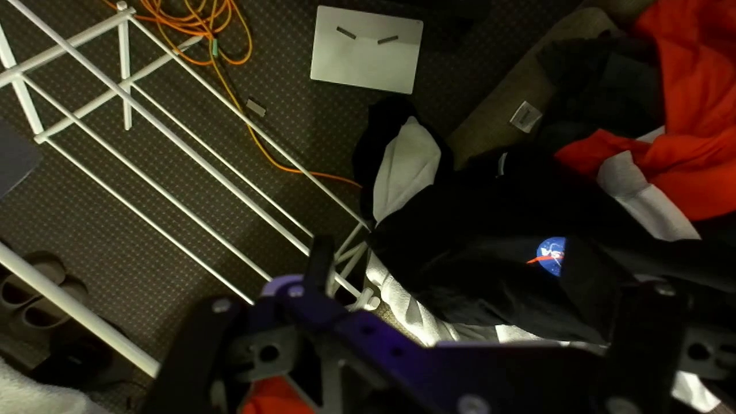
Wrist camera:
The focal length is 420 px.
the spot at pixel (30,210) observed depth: 1.37m
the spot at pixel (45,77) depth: 1.27m
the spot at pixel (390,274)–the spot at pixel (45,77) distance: 1.29m
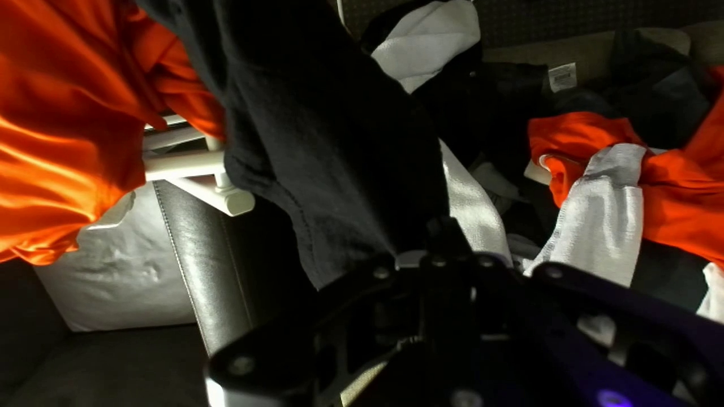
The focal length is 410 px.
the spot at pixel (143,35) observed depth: 0.22m
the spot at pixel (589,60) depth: 0.73m
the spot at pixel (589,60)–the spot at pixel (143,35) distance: 0.74m
